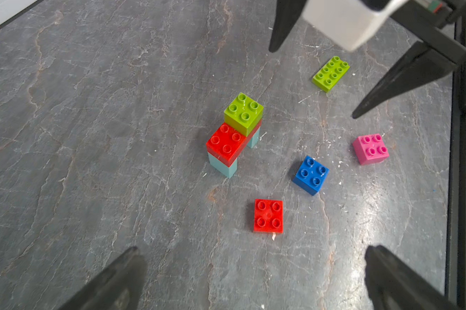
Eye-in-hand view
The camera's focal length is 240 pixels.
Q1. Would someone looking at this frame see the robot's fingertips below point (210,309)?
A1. No.

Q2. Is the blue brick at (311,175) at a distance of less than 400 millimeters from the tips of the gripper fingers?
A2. Yes.

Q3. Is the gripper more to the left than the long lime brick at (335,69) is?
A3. Yes.

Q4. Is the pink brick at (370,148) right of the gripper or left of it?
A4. Right.

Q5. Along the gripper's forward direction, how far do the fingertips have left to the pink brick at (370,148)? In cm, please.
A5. Approx. 19 centimeters.

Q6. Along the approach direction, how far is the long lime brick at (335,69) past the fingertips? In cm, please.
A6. Approx. 31 centimeters.

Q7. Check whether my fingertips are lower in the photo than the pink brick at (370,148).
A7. Yes.

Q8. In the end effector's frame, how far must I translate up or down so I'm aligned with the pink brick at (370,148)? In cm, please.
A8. Down by 8 centimeters.

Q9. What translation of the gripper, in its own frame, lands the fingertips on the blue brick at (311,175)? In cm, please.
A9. Right by 7 centimeters / down by 9 centimeters / forward by 16 centimeters.

